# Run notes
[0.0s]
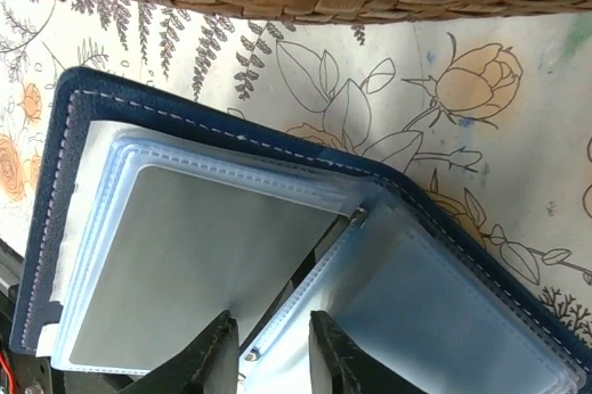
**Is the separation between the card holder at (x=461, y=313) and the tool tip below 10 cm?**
yes

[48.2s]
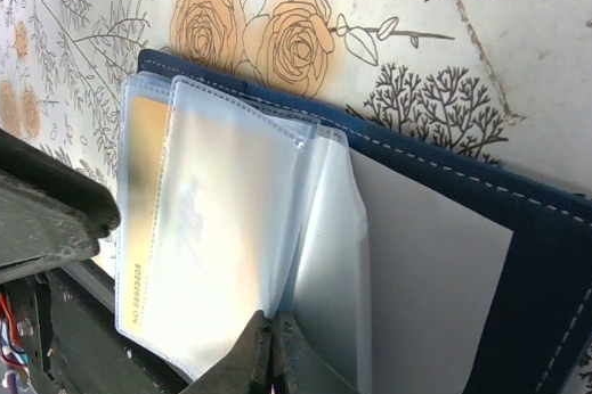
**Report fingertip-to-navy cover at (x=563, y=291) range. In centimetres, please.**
approx 8.0 cm

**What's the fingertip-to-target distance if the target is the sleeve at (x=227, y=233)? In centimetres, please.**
3.0 cm.

